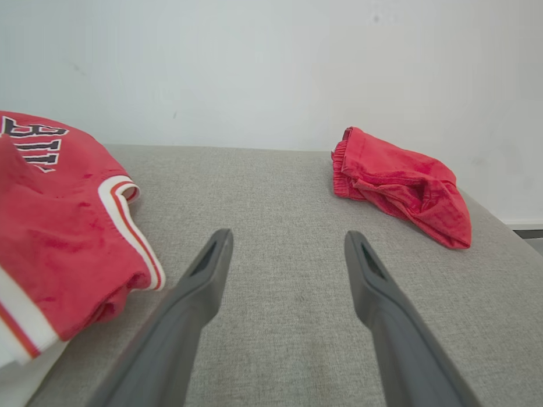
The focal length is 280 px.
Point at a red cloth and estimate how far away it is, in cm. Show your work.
Pixel: (386, 175)
Opposite edges: (332, 152), (469, 216)
Size in pixels = √((469 - 332)² + (216 - 152)²) = 151 px
Actual size ≈ 15.2 cm
Distance from the camera = focal length · actual size / size in pixels = 280 · 15.2 / 151 = 28.2 cm
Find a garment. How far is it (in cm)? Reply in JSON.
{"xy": [34, 246], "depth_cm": 13.4}
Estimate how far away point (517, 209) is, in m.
0.823
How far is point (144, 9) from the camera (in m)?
0.472
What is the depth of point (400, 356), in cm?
6.3
